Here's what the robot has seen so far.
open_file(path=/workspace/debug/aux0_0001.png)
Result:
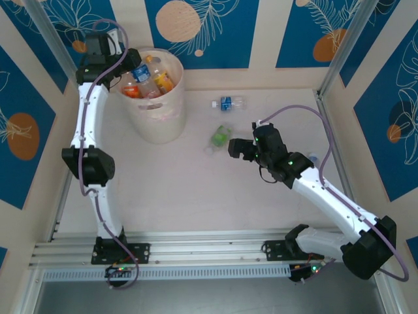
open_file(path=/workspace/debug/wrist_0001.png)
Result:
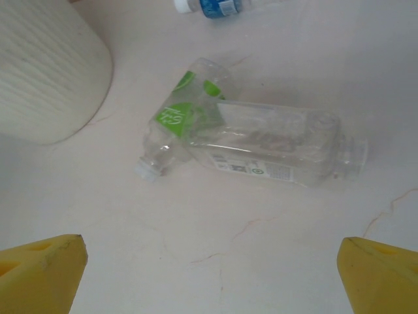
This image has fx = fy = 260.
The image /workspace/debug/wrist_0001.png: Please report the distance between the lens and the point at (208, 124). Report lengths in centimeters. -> Approximately 24.1 cm
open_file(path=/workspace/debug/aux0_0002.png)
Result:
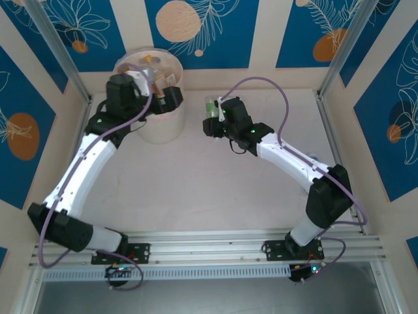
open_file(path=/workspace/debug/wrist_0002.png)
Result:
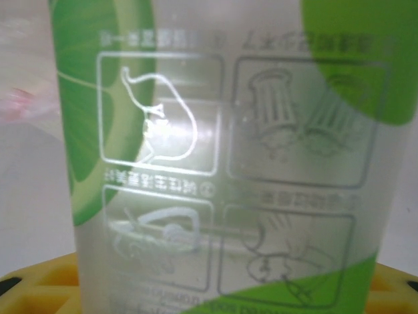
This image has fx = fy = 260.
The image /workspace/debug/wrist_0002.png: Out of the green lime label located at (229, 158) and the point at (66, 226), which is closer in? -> The green lime label located at (229, 158)
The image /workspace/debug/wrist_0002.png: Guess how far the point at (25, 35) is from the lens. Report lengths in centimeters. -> Approximately 15.4 cm
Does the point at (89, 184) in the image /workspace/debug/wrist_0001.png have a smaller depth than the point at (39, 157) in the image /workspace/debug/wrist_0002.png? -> Yep
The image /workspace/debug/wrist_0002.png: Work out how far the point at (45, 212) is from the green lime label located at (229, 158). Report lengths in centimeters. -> Approximately 44.6 cm
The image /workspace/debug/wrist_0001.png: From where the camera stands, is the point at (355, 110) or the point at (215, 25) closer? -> The point at (355, 110)
